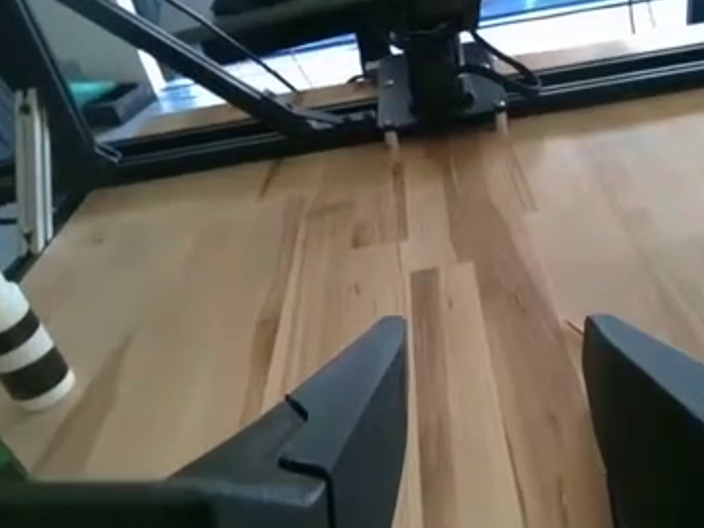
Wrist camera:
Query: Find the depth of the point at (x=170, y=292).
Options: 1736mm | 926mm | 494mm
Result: 494mm
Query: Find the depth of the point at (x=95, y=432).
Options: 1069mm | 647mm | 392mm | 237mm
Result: 392mm
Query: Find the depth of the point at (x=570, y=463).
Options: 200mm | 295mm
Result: 295mm
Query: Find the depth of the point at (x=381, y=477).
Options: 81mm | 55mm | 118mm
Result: 81mm
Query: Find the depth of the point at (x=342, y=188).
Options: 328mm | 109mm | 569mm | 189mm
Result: 569mm
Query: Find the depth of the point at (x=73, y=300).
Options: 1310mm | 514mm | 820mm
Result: 514mm
